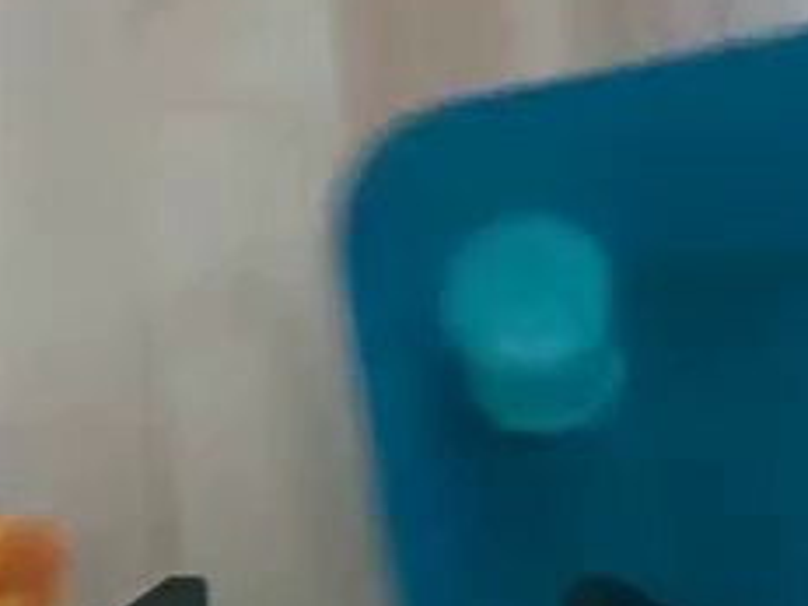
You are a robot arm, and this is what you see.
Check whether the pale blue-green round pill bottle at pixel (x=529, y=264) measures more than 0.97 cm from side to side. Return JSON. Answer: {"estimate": true}
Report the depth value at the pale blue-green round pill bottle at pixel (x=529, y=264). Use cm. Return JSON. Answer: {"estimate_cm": 15.9}
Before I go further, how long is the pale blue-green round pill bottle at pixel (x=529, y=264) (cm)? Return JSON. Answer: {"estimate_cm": 3.4}
